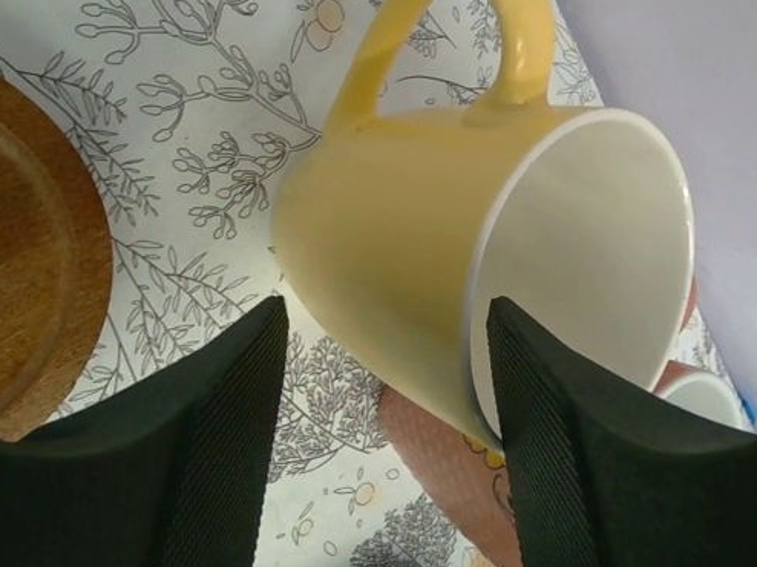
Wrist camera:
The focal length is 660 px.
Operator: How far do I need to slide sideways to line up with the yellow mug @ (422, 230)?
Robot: Right: 7 millimeters
